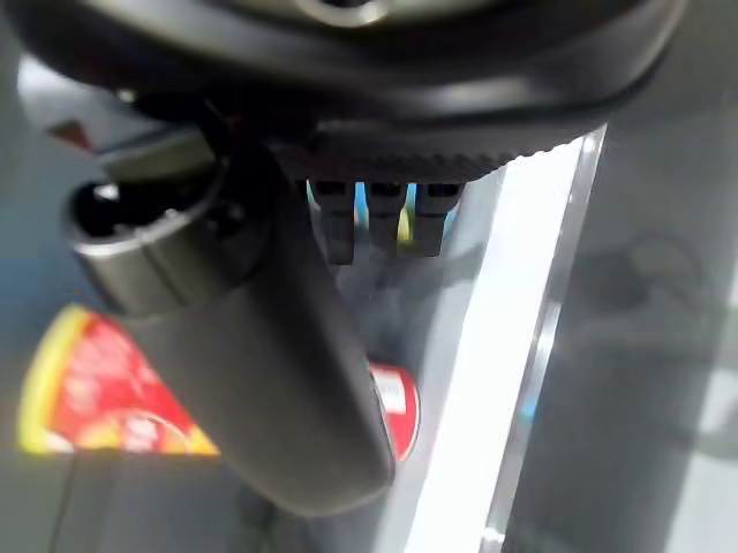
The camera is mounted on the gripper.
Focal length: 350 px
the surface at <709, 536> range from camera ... 17.8cm
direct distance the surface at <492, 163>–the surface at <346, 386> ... 5.3cm
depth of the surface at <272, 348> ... 6.1cm
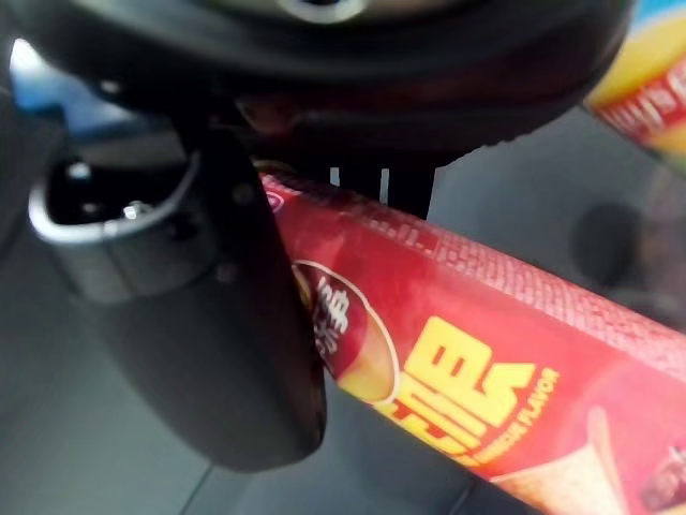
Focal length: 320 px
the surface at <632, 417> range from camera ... 6.3cm
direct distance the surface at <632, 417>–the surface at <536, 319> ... 2.5cm
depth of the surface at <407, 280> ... 7.8cm
